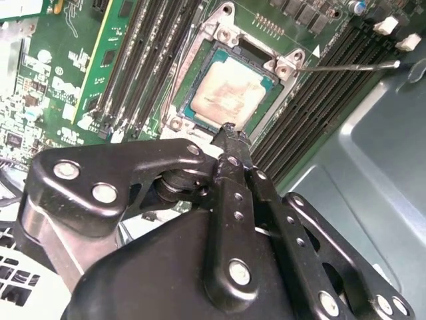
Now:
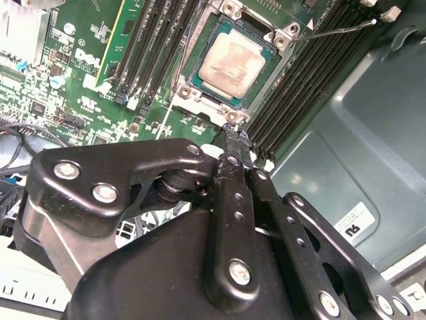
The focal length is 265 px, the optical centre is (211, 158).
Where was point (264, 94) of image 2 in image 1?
[264, 125]
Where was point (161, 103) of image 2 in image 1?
[150, 134]
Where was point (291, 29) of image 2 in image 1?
[295, 56]
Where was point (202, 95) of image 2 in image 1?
[195, 127]
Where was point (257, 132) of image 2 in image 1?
[257, 164]
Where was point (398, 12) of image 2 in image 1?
[417, 40]
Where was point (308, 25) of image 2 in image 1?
[314, 52]
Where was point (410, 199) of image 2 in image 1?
out of view
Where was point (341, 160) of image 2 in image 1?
[351, 206]
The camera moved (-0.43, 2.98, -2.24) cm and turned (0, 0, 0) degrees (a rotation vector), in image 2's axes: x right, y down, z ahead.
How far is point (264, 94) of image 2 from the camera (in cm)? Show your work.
Match in image 1: (264, 125)
Lens distortion: small
With the camera's turn undone = (264, 125) rotated by (0, 0, 0) degrees = (264, 125)
Shift in y = 125 - 94 = 31 px
Pixels from centre = 125 - 158 = -33 px
Depth = (focal length * move down - pixels from centre * move ahead) / shift = (265 * 2.98 - (-33) * (-2.24)) / 31 = (789.7 - 73.92) / 31 = 715.78 / 31 = 23.1 cm
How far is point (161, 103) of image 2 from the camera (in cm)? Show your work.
Match in image 1: (150, 134)
Lens distortion: small
With the camera's turn undone = (150, 134) rotated by (0, 0, 0) degrees = (150, 134)
Shift in y = 134 - 103 = 31 px
Pixels from centre = 134 - 158 = -24 px
Depth = (focal length * move down - pixels from centre * move ahead) / shift = (265 * 2.98 - (-24) * (-2.24)) / 31 = (789.7 - 53.76) / 31 = 735.94 / 31 = 23.7 cm
